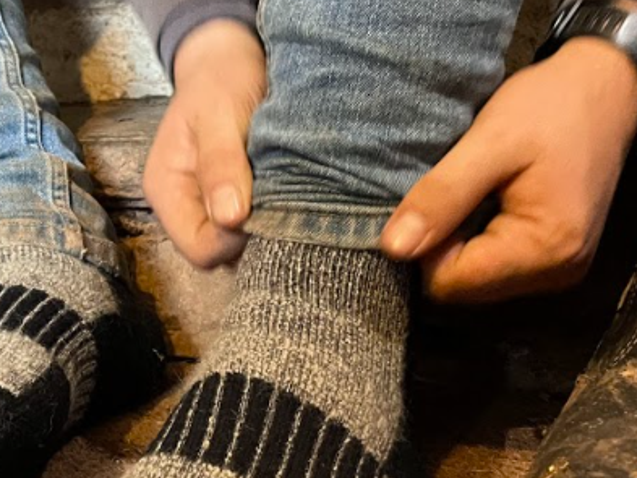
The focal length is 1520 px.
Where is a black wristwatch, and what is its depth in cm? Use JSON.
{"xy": [634, 39], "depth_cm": 66.8}
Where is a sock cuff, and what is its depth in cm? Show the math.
Location: (328, 281)
Endpoints: (242, 261), (407, 297)
Apparent size = sqrt((407 - 242)^2 + (297 - 261)^2) = 169 px
True size: about 7.4 cm
Depth = focal length * true size / apparent size = 1520 * 7.4 / 169 = 66.6 cm
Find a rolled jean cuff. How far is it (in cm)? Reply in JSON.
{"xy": [39, 237], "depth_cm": 80.3}
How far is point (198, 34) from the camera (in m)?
0.759
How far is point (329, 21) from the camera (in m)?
0.628
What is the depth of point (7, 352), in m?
0.718
